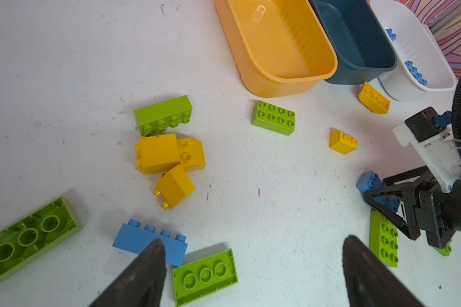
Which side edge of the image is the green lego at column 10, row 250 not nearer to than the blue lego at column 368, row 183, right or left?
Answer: right
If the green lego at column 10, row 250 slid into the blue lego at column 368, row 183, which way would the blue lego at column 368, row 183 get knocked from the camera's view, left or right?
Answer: right
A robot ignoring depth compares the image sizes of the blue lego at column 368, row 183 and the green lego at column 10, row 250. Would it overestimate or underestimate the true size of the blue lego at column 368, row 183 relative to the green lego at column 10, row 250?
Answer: underestimate
